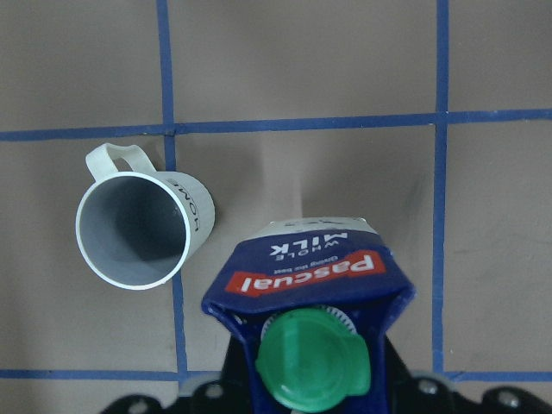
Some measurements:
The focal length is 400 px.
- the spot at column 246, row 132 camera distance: 359 millimetres.
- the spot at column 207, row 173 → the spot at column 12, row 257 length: 213 millimetres.
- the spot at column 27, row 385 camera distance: 408 millimetres.
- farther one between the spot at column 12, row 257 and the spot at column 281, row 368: The spot at column 12, row 257.
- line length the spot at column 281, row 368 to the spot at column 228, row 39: 306 millimetres.
